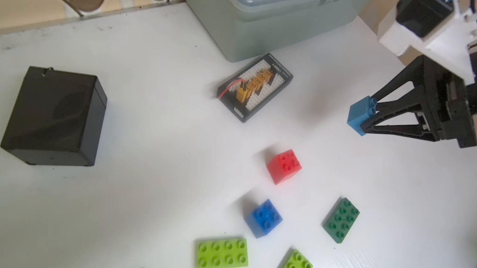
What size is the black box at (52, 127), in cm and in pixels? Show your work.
Real span ≈ 10.5 cm
Edge pixels: (45, 165), (63, 71)
Span in pixels = √((63 - 45)² + (165 - 71)²) = 96 px
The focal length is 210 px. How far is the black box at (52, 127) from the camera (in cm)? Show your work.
Depth = focal length · real span / span in pixels = 210 · 10.5 / 96 = 23.0 cm
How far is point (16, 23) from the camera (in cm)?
31.9
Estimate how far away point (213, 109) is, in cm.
34.6
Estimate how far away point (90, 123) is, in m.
0.253
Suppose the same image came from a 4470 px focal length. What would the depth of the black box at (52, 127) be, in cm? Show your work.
Depth = focal length · real span / span in pixels = 4470 · 10.5 / 96 = 488.9 cm
